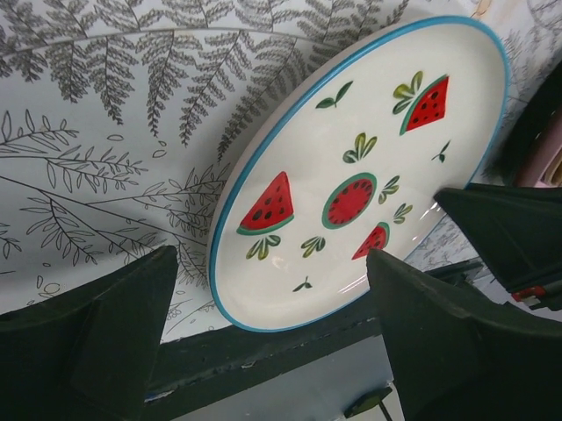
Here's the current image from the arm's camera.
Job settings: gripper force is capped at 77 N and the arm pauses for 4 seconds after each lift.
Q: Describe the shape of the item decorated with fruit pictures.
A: It is a long oval with a rounded rim.
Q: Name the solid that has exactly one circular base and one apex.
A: A cone
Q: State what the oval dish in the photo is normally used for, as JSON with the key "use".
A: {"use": "serving or holding food"}
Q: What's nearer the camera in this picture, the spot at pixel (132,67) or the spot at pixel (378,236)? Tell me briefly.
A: The spot at pixel (132,67) is nearer.
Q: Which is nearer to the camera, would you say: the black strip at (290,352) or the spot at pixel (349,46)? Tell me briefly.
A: That would be the spot at pixel (349,46).
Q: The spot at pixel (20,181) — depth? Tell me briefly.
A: Approximately 10.8 centimetres.
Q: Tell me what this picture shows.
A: A cream oval dish with a blue rim and watermelon designs sits on a leaf-patterned cloth, with dark gripper parts around the edge of the view.
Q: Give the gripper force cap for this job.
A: The gripper force is capped at 77 N.
